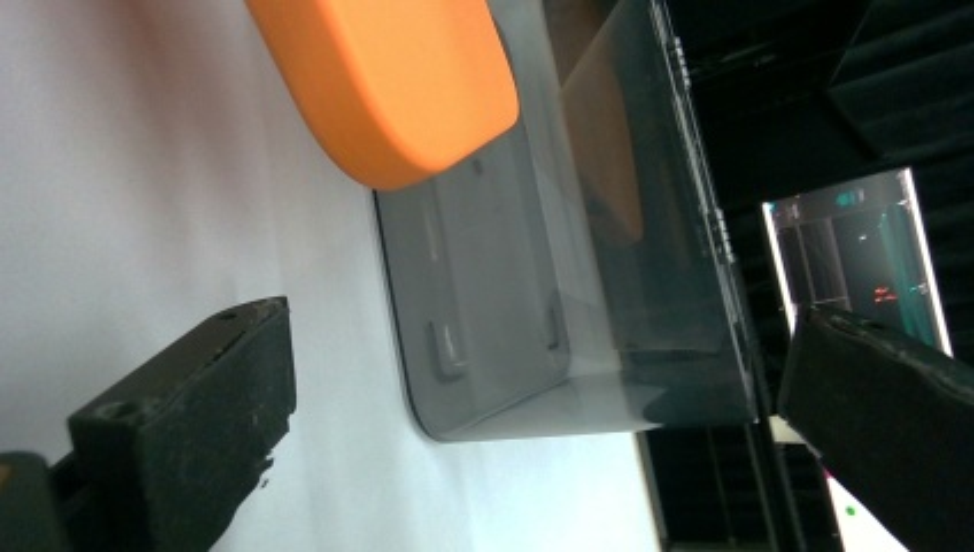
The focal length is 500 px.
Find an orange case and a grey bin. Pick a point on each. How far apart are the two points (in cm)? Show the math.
Orange case: pixel (393, 67), depth ≈ 7.0 cm
Grey bin: pixel (566, 295), depth ≈ 13.5 cm
Difference across the image ≈ 4.9 cm
Depth difference = 13.5 − 7.0 = 6.5 cm
Distance = √(difference across the image² + depth difference²) = √(4.9² + 6.5²) = 8.1 cm
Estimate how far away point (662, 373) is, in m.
0.124
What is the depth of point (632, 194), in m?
0.126
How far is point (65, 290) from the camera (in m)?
0.087
